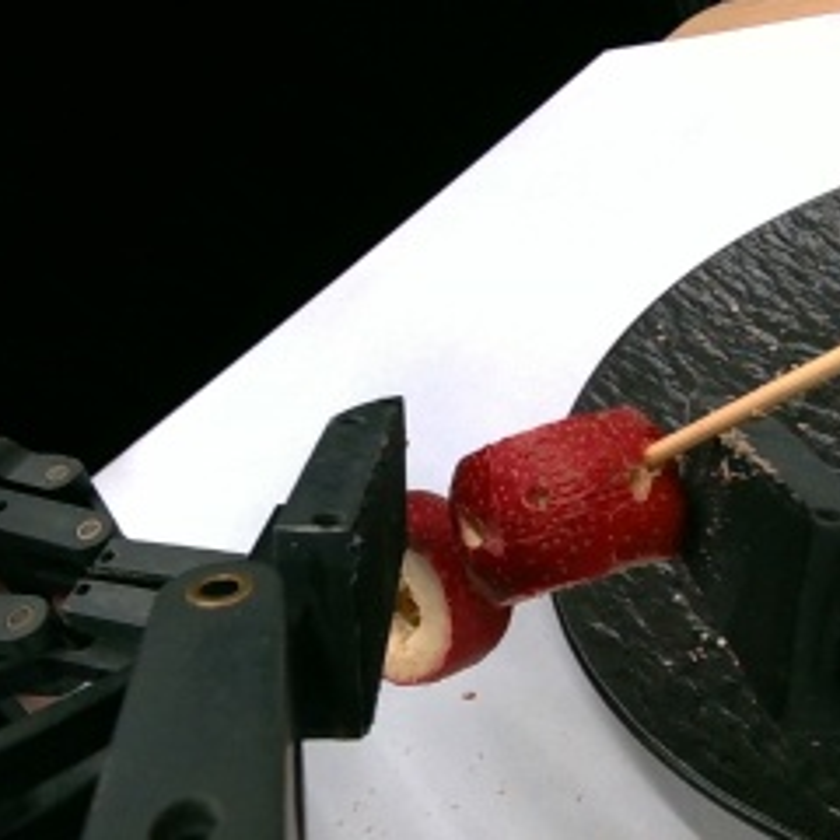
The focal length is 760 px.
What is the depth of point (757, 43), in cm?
43.9
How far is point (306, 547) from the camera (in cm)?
6.8
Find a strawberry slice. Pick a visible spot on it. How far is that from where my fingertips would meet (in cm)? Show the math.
Where the fingertips would meet: pixel (555, 463), depth ≈ 11.2 cm
Strawberry slice: pixel (565, 512), depth ≈ 9.1 cm
Forward = object depth − fingertip depth = 9.1 − 11.2 = -2.1 cm
Right of the fingertips ≈ 0.0 cm
Down from the fingertips ≈ 0.5 cm
Distance = √(forward² + right² + down²) = √((-2.1)² + 0.0² + 0.5²) = 2.2 cm
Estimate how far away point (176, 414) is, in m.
0.508
